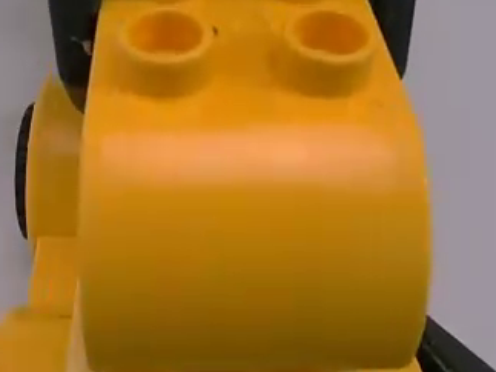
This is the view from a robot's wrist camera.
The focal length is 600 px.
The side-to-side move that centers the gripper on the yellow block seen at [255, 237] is 0.006 m to the right.
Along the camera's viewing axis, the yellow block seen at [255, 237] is 0.055 m out.
